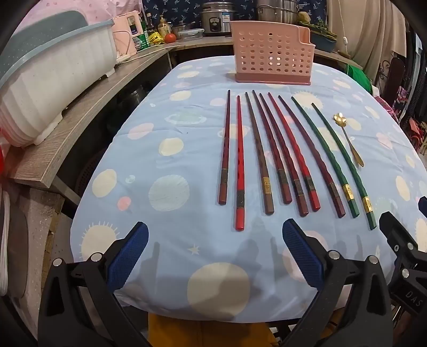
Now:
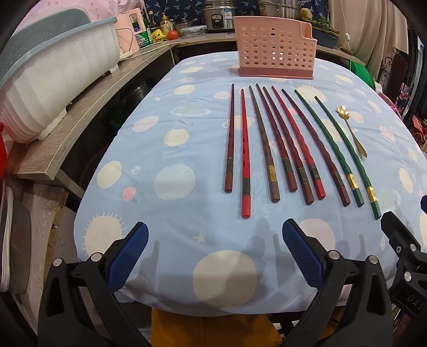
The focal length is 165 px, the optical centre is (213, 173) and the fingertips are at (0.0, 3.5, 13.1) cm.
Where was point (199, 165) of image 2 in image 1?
[194, 176]
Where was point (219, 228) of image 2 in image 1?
[214, 240]
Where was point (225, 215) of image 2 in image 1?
[220, 227]
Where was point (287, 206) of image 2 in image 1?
[282, 218]
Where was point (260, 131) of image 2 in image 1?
[255, 140]
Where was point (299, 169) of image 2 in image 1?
[294, 180]
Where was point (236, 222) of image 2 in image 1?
[229, 235]
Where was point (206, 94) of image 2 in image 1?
[202, 101]
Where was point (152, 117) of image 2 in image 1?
[147, 124]
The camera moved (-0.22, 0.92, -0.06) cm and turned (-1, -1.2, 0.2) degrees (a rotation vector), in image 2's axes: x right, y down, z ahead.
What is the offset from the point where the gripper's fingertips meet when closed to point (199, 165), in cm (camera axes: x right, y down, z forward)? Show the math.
In image 1: (194, 176)
Lens distortion: small
Without the rotation = (194, 176) rotated by (1, 1.2, -0.2) degrees = (198, 173)
Disparity in y = 173 − 165 = 8 px, too small to triangulate
Depth ≈ 18.6 cm
Right of the camera = (x − centre x) × depth / focal length = (199 − 213) × 18.6 / 165 = -1.6 cm
Down from the camera = (y − centre y) × depth / focal length = (165 − 173) × 18.6 / 165 = -0.9 cm
Offset = (right, down, depth) − fingertips = (-1.6, -0.9, 18.6) − (0.0, 3.5, 13.1) = (-1.6, -4.4, 5.5) cm
Is that point where the fingertips would close? no
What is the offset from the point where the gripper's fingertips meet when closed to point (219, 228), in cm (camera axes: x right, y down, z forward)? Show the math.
In image 1: (214, 240)
Lens distortion: small
Without the rotation = (214, 240) rotated by (1, 1.2, -0.2) degrees = (218, 237)
Disparity in y = 237 − 228 = 9 px, too small to triangulate
Depth ≈ 14.1 cm
Right of the camera ≈ 0.5 cm
Down from the camera ≈ 4.9 cm
Offset = (right, down, depth) − fingertips = (0.5, 4.9, 14.1) − (0.0, 3.5, 13.1) = (0.5, 1.4, 1.0) cm
Is that point where the fingertips would close? maybe
